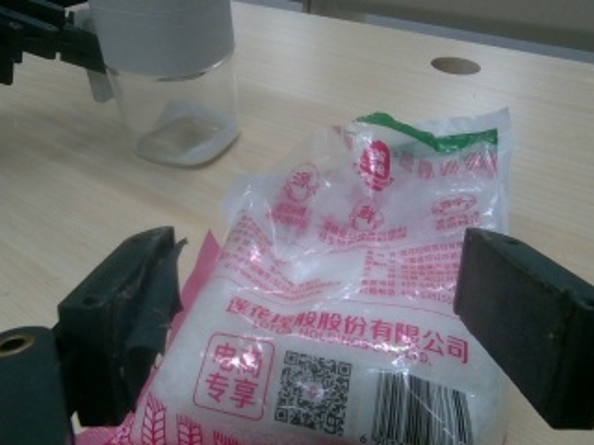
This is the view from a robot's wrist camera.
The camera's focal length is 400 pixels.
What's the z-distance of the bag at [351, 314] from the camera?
The depth is 13.8 centimetres.

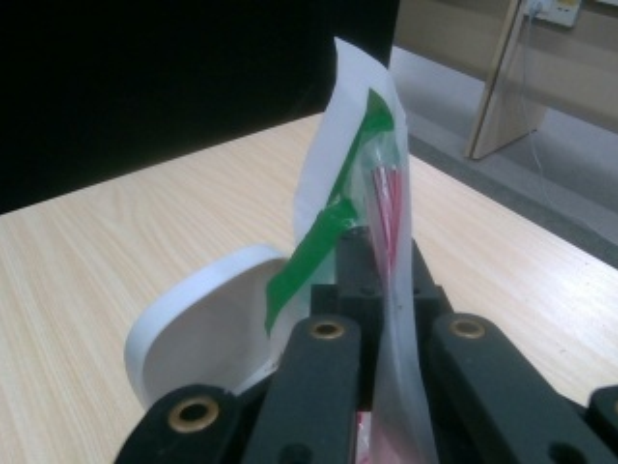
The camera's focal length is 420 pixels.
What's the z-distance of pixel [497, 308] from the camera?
The depth is 36.7 centimetres.

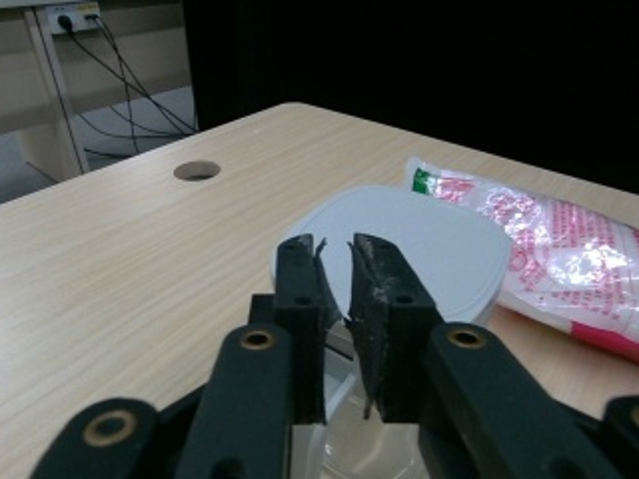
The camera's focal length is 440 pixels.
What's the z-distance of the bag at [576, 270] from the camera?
The depth is 28.1 centimetres.

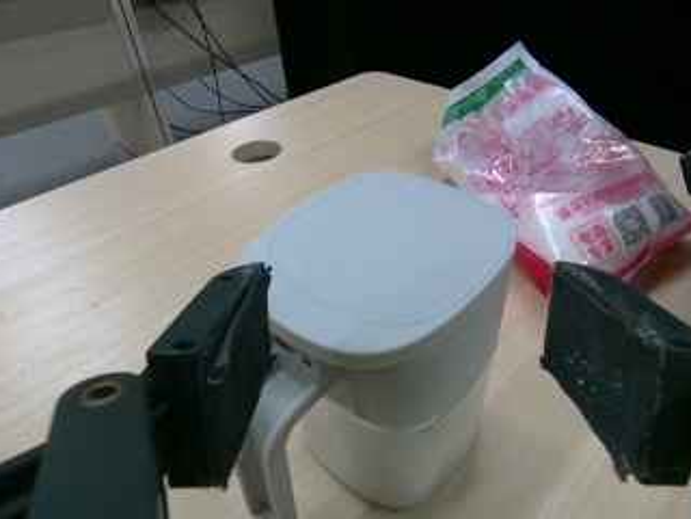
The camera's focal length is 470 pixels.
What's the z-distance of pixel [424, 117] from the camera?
The depth is 50.9 centimetres.

